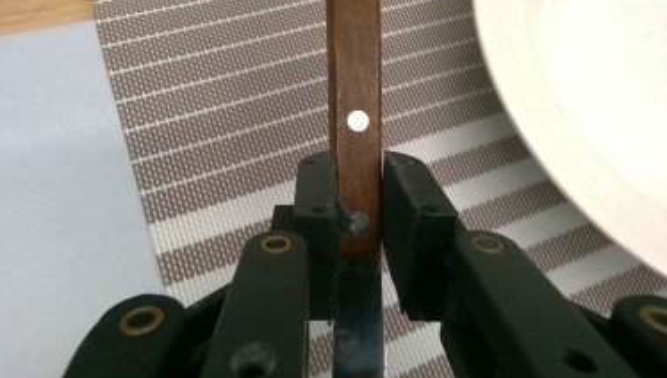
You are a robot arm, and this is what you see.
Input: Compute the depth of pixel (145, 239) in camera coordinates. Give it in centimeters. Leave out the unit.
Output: 13.7
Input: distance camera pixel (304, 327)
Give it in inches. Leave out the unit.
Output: 2.1
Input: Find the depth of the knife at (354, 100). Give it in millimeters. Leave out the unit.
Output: 99
